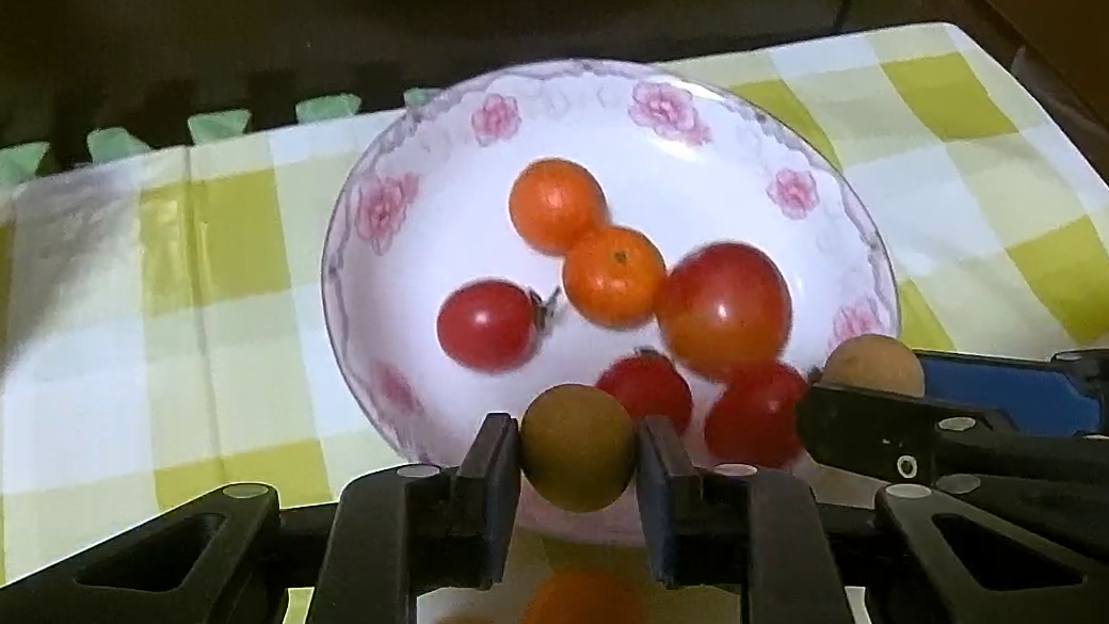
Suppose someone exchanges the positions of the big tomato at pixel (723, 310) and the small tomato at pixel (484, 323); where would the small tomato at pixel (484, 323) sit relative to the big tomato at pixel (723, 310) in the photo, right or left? right
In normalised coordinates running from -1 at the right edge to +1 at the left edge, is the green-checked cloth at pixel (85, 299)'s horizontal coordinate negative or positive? positive
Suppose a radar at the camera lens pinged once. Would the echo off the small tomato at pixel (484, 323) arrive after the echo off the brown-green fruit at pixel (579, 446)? yes
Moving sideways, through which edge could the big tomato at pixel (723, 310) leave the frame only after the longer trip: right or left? left
